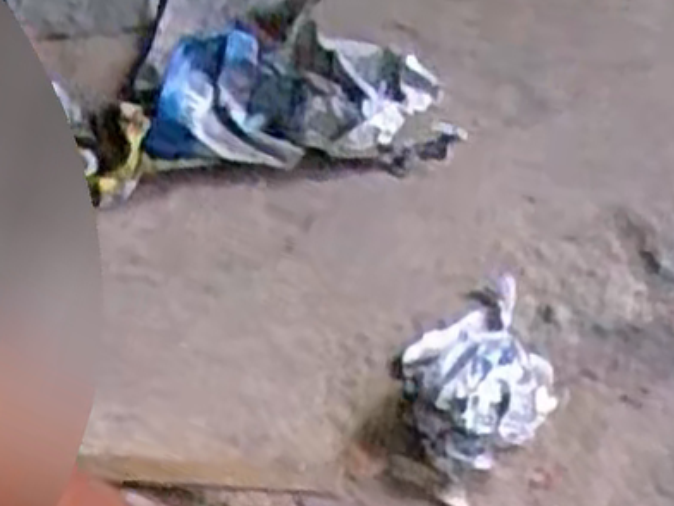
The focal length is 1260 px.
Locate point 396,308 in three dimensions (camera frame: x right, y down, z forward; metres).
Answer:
(0.046, 0.044, 0.986)

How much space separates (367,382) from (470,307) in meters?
0.11

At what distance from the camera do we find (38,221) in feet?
3.34

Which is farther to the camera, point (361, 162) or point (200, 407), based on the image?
point (361, 162)

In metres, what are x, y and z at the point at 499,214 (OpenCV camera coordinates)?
(0.134, -0.032, 1.057)

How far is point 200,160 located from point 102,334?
184mm

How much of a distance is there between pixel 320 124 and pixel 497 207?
166mm

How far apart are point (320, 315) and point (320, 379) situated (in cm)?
5.6

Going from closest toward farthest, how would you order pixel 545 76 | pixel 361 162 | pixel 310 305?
1. pixel 310 305
2. pixel 361 162
3. pixel 545 76

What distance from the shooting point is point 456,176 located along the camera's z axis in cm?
110.3

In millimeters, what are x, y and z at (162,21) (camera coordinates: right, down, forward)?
(-172, -227, 1244)

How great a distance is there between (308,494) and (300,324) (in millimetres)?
156

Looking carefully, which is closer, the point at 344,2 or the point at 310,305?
the point at 310,305

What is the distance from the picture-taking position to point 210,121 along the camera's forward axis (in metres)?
1.08

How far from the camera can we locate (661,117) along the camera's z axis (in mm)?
1232

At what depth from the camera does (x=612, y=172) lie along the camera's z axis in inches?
46.69

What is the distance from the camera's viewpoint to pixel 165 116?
3.556 ft

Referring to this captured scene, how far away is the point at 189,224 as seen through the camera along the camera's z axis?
3.393ft

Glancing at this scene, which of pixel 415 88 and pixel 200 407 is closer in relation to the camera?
pixel 200 407

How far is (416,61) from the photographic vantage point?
1208 mm

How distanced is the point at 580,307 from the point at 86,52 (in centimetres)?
53.4

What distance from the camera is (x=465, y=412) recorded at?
0.89 metres

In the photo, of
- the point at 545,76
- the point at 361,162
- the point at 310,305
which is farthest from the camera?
the point at 545,76
